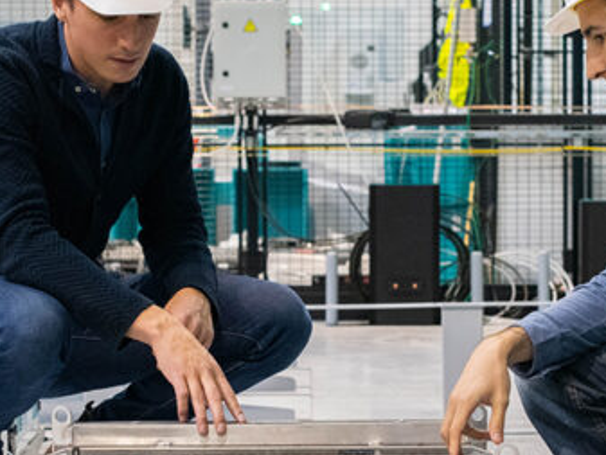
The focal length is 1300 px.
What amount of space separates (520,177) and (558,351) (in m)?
7.70

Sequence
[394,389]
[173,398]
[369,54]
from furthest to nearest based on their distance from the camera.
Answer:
[369,54], [394,389], [173,398]

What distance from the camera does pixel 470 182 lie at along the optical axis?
7.95m

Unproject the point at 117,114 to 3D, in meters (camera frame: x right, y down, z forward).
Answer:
(-0.32, -0.20, 2.30)

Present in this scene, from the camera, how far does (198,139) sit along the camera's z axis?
746cm

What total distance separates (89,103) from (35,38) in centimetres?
14

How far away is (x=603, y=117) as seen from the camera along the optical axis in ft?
22.8

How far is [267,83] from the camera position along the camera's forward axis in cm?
688

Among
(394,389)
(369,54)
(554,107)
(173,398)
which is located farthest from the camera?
(369,54)

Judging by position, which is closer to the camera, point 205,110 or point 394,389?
point 394,389

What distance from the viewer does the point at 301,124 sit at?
23.7 feet

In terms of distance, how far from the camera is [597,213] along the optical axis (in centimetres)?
693

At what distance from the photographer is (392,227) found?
712 centimetres

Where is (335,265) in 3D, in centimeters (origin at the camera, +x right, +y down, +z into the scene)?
(17, 20, 681)

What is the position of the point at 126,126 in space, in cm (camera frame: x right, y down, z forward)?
(-31, -18, 231)

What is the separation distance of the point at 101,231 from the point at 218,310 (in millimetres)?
260

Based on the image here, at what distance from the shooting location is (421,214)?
711 centimetres

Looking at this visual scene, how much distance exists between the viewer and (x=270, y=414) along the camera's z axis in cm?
383

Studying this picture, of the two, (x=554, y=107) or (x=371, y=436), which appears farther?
(x=554, y=107)

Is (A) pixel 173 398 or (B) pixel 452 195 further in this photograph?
(B) pixel 452 195

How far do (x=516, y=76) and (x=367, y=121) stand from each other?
1954 mm

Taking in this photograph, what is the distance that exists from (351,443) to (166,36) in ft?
22.9

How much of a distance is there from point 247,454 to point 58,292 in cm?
39
